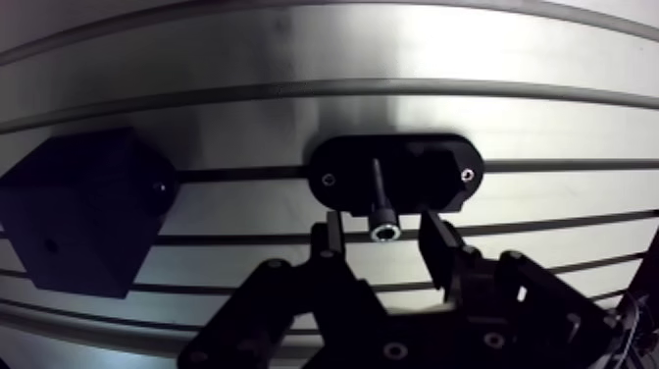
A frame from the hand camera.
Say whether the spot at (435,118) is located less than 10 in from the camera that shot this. Yes.
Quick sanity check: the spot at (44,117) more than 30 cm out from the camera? No.
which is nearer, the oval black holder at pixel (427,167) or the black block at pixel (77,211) Looks like the black block.
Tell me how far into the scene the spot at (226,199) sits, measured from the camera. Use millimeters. I'd estimate 234 mm.
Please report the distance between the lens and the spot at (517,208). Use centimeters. It's roughly 23.3 cm from the lens.
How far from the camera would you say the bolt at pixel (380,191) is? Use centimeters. Roughly 18.8 cm.
